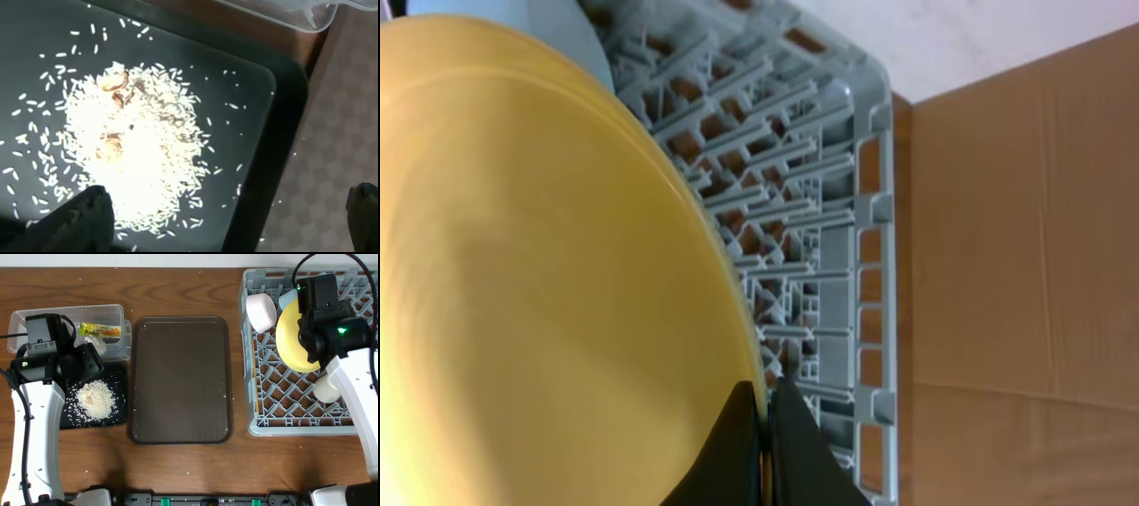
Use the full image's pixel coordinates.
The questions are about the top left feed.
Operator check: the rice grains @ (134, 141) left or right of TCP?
Left
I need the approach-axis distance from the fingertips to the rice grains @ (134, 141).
14.0 centimeters
